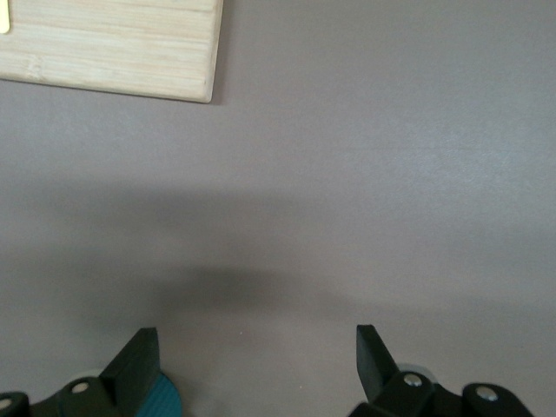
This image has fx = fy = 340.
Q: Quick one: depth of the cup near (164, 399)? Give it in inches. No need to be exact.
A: 11in
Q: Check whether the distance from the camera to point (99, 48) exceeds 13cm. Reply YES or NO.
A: YES
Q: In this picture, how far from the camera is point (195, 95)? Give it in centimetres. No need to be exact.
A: 26cm
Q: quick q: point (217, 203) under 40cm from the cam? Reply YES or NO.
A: YES
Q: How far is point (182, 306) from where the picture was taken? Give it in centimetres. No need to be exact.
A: 29cm
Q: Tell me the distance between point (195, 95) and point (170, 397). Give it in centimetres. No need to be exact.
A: 25cm
